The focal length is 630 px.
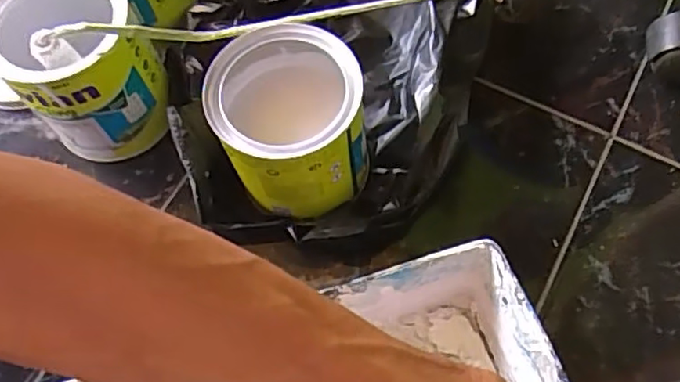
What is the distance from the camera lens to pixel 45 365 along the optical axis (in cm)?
24.1

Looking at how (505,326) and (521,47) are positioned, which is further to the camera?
(521,47)

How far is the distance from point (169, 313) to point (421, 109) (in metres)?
0.292

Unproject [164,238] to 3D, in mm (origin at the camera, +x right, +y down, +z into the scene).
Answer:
(-65, 17, 240)

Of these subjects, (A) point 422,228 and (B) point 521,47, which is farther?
(B) point 521,47

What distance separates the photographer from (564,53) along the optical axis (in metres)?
0.550

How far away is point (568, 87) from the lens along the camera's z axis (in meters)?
0.539

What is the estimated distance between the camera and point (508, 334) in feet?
1.386

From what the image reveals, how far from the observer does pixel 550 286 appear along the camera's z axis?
0.472 meters

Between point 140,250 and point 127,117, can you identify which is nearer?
point 140,250

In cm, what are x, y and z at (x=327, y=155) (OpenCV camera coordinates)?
(-0.8, -2.4, 41.0)

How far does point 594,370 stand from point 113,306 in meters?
0.349

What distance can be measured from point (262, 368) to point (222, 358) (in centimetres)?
1.6

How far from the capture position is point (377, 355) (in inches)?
10.89

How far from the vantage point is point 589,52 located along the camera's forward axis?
21.67 inches

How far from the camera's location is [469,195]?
509 millimetres

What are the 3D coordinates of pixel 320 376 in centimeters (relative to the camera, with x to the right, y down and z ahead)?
(-0.7, 7.5, 25.7)

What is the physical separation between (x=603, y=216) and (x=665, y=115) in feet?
0.379

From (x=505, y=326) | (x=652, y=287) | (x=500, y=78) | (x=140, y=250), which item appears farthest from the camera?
(x=500, y=78)

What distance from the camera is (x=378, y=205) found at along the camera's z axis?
0.491 metres

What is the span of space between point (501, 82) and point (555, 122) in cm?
6.1

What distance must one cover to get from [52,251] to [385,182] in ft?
1.018

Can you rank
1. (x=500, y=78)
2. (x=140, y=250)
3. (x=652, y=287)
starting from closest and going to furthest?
(x=140, y=250) → (x=652, y=287) → (x=500, y=78)
